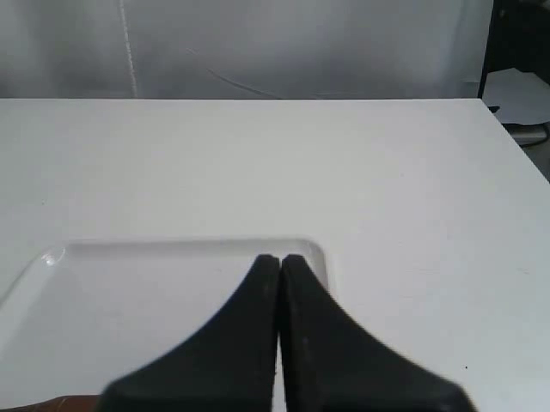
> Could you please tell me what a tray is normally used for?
Holding or carrying items
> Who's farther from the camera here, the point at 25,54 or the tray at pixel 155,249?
The point at 25,54.
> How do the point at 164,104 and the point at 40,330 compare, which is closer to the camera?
The point at 40,330.
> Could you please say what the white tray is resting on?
A white tabletop
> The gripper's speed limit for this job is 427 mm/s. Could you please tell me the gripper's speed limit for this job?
The gripper's speed limit for this job is 427 mm/s.
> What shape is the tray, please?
Rectangular with rounded corners
